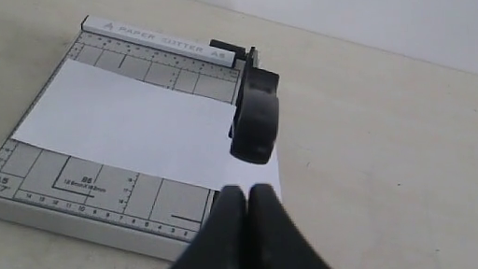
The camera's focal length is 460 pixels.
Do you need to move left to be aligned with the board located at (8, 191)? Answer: yes
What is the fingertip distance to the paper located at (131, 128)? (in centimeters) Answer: approx. 30.4 cm
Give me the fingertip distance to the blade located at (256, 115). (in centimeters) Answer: approx. 8.6 cm
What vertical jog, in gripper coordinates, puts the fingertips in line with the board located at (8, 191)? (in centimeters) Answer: 11.7 cm down
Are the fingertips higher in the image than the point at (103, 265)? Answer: yes
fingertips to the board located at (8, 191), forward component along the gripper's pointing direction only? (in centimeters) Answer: approx. 20.0 cm
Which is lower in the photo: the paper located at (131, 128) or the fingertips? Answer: the fingertips
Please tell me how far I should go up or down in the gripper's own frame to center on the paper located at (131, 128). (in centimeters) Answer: 9.9 cm down
